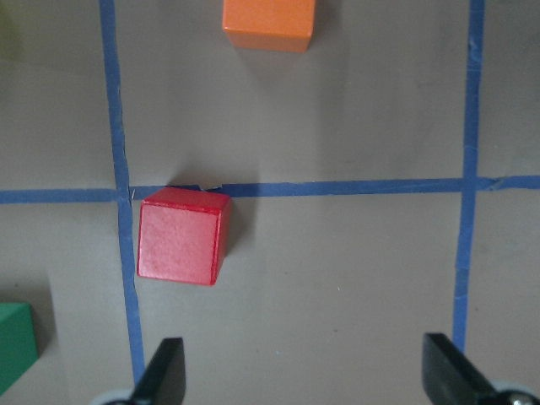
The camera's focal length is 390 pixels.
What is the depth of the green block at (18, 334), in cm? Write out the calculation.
True span ≈ 5.3 cm
Opposite edges: (18, 303), (18, 378)
Span in pixels = 378 - 303 = 75 px
Depth = focal length · true span / span in pixels = 390 · 5.3 / 75 = 27.6 cm
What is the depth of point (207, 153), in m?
0.275
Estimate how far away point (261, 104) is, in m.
0.268
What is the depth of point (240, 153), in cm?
27.4
